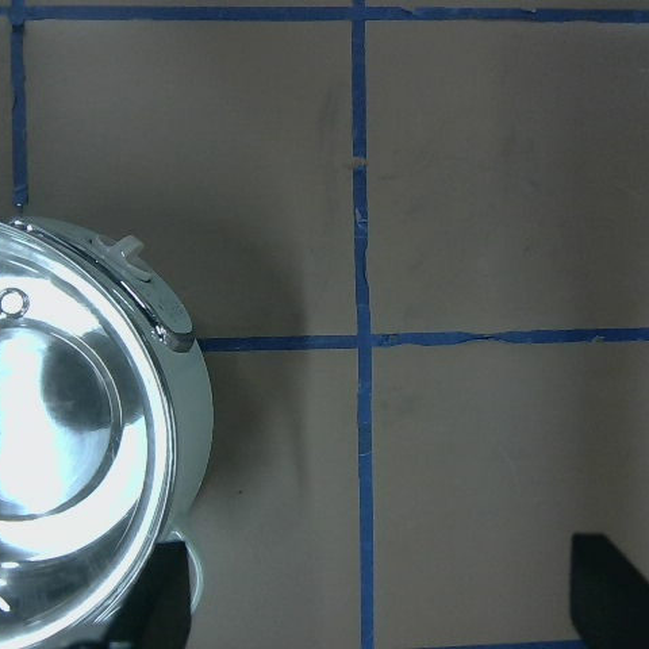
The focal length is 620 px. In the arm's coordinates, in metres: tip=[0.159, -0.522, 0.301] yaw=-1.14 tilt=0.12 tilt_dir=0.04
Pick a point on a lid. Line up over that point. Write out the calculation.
Lid: pixel (30, 407)
Going straight down, the gripper lands at: (328, 413)
Offset right in the picture ~ -0.197 m
Offset up in the picture ~ 0.012 m
Picture right, in the arm's axes = (cos(yaw), sin(yaw)) = (cos(-1.14), sin(-1.14)) = (0.418, -0.909)
Picture up, in the arm's axes = (-sin(yaw), cos(yaw)) = (0.909, 0.418)
Move = offset right * picture right + offset up * picture up = -0.197 * (0.418, -0.909) + 0.012 * (0.909, 0.418) = (-0.071, 0.184) m
Goal = tip + move = (0.159, -0.522) + (-0.071, 0.184) = (0.088, -0.338) m
Distance to move = sqrt((-0.071)**2 + 0.184**2) = 0.197 m
Lined up before moving (within 0.02 m)? 0.197 >= 0.02, so no
